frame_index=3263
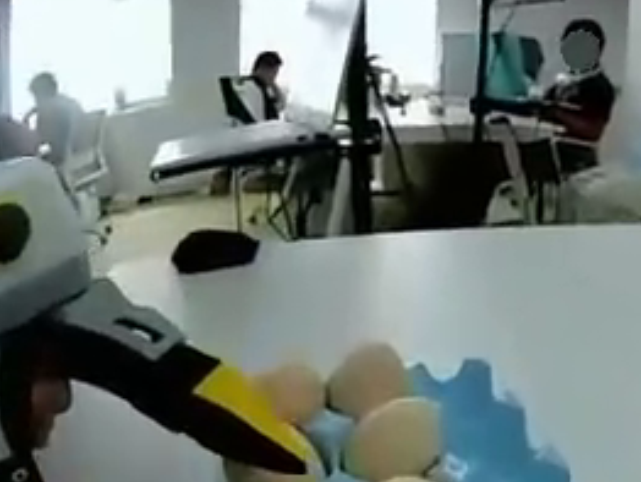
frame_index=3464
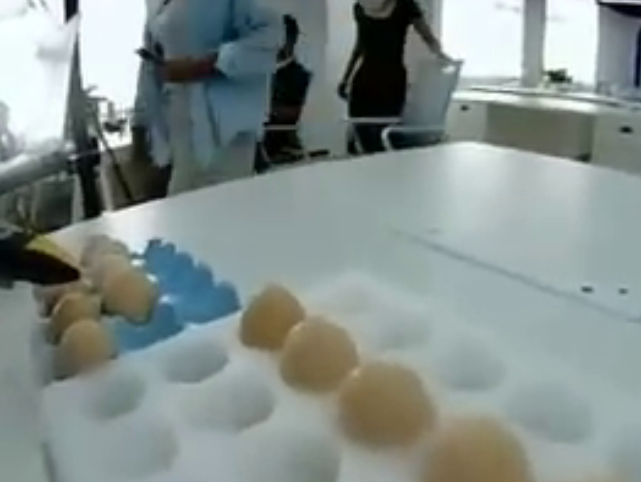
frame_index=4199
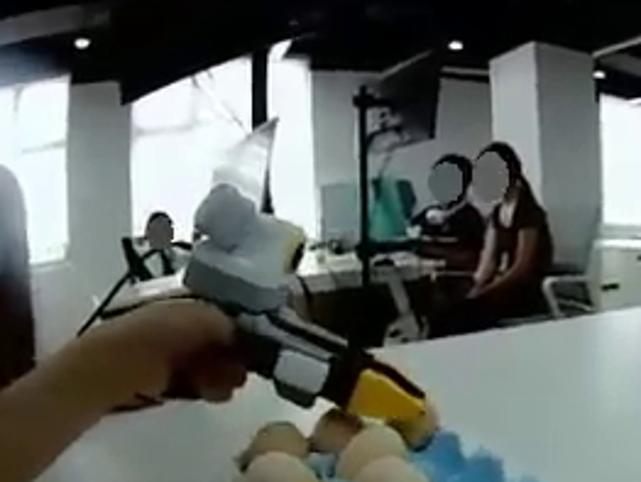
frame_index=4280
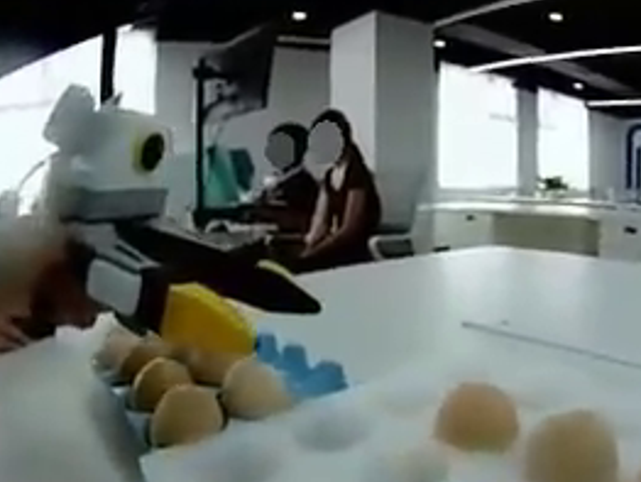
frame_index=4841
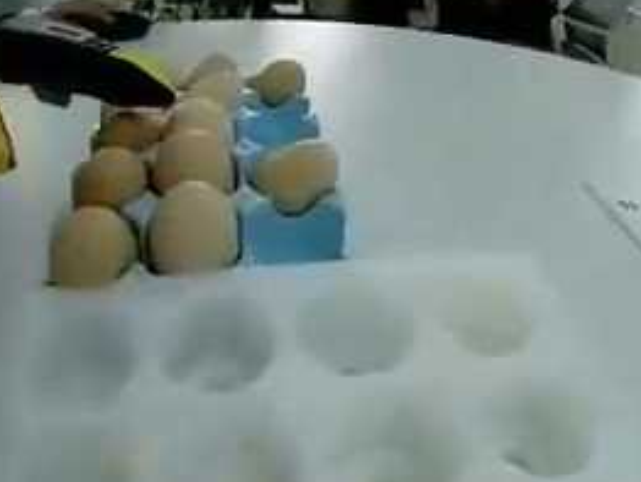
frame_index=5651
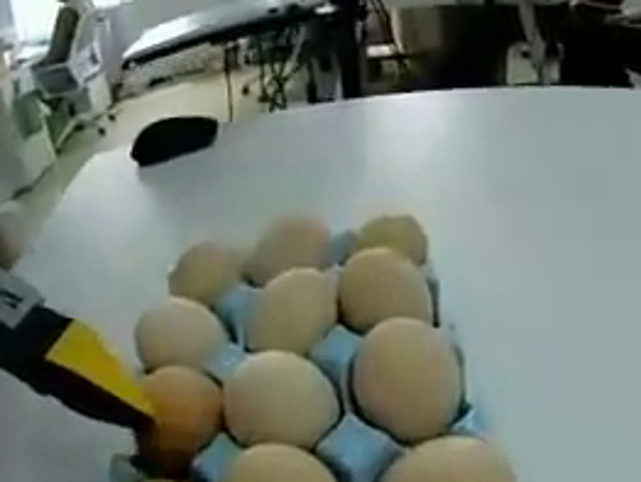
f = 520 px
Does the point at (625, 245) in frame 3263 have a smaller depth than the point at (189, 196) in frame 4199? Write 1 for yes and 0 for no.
1
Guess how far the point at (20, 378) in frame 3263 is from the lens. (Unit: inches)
7.2
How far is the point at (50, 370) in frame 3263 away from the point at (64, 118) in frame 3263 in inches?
135.6
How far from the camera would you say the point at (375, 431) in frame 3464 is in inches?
7.8
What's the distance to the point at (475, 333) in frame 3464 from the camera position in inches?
11.0
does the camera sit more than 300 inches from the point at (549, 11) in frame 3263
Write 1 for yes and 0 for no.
0
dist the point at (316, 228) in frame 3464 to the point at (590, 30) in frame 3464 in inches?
285.6
